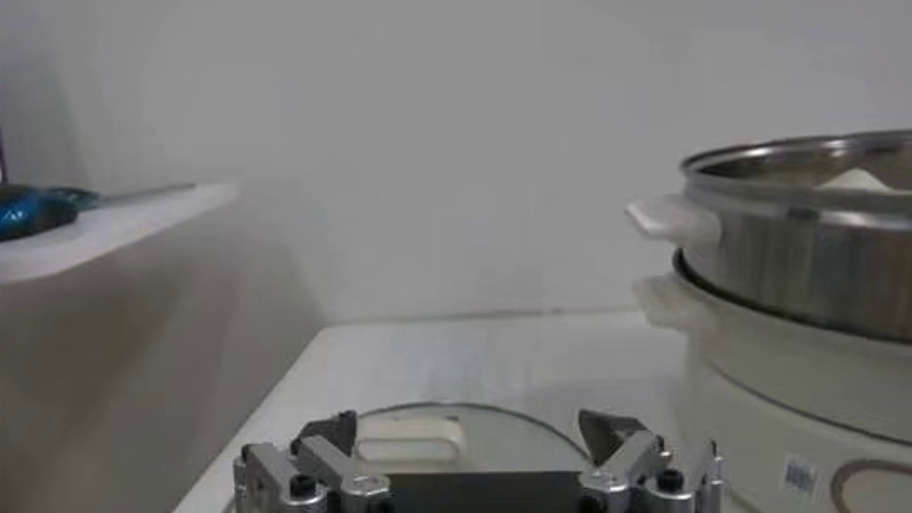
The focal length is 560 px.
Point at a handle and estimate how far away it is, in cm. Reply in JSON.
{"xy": [668, 220], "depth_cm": 35.6}
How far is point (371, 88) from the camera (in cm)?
66.6
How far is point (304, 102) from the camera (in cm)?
67.8
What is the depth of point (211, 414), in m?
0.812
